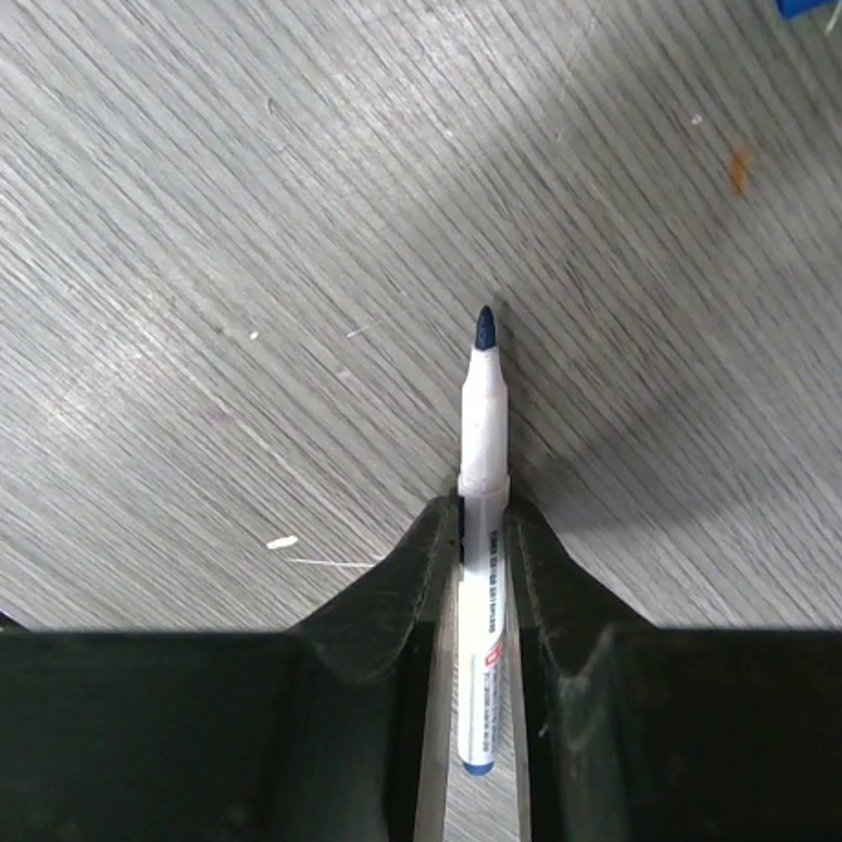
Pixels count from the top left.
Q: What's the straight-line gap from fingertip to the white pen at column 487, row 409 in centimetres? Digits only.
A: 2.9
